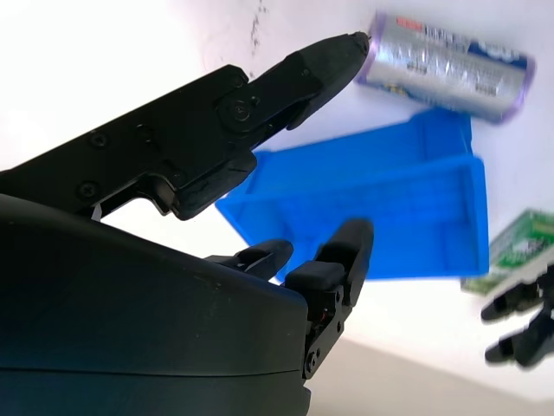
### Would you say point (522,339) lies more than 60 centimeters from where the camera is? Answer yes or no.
No

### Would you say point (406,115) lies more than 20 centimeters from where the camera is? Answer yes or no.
Yes

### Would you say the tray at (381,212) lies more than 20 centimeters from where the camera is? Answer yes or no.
Yes

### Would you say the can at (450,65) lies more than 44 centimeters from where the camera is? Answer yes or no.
No

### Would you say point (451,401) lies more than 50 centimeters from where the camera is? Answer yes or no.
Yes

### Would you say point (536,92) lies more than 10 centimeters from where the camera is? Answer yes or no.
Yes

